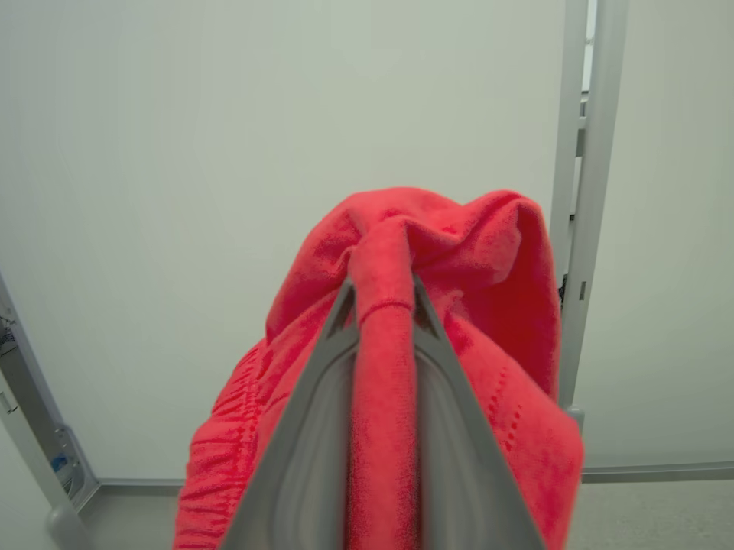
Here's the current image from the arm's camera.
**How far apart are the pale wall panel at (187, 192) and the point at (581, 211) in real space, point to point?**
It's about 61.9 centimeters.

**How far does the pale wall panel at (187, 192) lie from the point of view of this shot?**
Estimated at 59.2 centimeters.

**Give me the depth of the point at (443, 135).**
Around 53.6 centimeters.

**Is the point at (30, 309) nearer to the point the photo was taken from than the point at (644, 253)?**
No

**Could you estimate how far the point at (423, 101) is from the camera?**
It's about 52.1 centimeters away.

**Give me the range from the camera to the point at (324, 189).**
57.5 centimeters, roughly.

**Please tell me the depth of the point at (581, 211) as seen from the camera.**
I'd estimate 56.5 centimeters.

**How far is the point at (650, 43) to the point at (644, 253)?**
That's roughly 30.8 centimeters.

